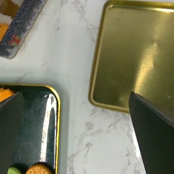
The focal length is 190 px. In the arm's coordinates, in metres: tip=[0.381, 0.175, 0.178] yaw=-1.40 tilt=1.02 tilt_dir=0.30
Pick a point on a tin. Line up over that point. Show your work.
Tin: pixel (30, 13)
Spot straight below the gripper: (96, 98)
Gap right in the image ≈ -0.104 m
Gap up in the image ≈ 0.143 m
Image right, in the arm's axes = (cos(yaw), sin(yaw)) = (cos(-1.40), sin(-1.40)) = (0.170, -0.985)
Image up, in the arm's axes = (-sin(yaw), cos(yaw)) = (0.985, 0.170)
Move = gap right × image right + gap up × image up = -0.104 × (0.170, -0.985) + 0.143 × (0.985, 0.170) = (0.123, 0.127) m
Goal = tip + move = (0.381, 0.175) + (0.123, 0.127) = (0.504, 0.302) m
Distance to move = √(0.123² + 0.127²) = 0.177 m
Already lined up (within 0.02 m)? 0.177 ≥ 0.02, so no
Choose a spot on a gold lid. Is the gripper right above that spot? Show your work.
Gold lid: pixel (156, 62)
Spot straight below the gripper: (96, 98)
Gap right in the image ≈ 0.093 m
Gap up in the image ≈ 0.054 m
Image right, in the arm's axes = (cos(yaw), sin(yaw)) = (cos(-1.40), sin(-1.40)) = (0.170, -0.985)
Image up, in the arm's axes = (-sin(yaw), cos(yaw)) = (0.985, 0.170)
Move = gap right × image right + gap up × image up = 0.093 × (0.170, -0.985) + 0.054 × (0.985, 0.170) = (0.069, -0.082) m
Goal = tip + move = (0.381, 0.175) + (0.069, -0.082) = (0.450, 0.093) m
Distance to move = √(0.069² + (-0.082)²) = 0.107 m
Lined up (within 0.02 m)? 0.107 ≥ 0.02, so no
